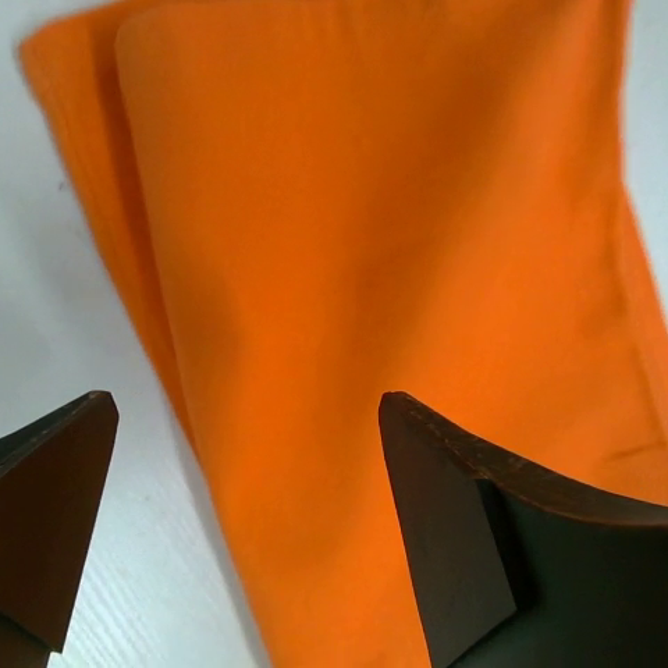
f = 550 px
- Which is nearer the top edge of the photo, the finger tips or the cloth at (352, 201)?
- the cloth at (352, 201)
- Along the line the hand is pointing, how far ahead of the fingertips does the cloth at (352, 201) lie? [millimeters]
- 108mm
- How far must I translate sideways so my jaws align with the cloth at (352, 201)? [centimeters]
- 4.3cm right
